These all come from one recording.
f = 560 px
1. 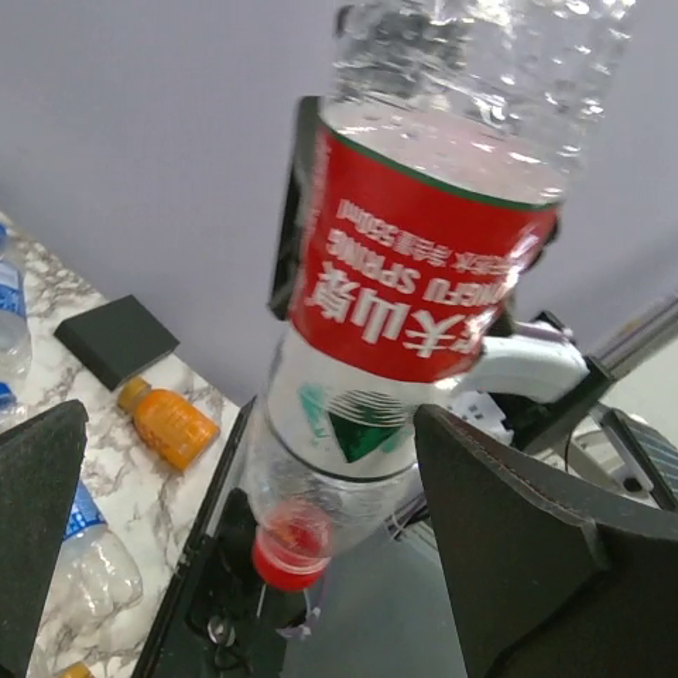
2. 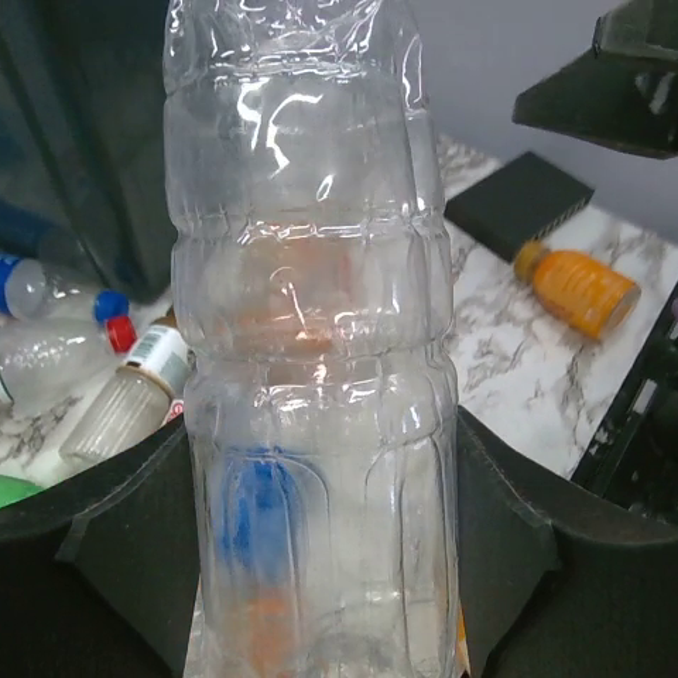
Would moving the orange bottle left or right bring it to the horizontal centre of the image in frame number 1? Right.
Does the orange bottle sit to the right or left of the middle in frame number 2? Right.
